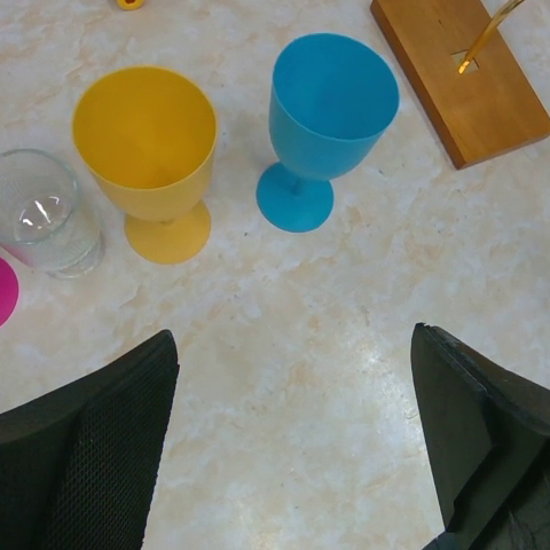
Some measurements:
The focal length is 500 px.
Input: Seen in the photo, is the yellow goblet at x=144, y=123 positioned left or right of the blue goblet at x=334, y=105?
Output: left
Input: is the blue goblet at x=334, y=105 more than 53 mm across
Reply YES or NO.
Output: YES
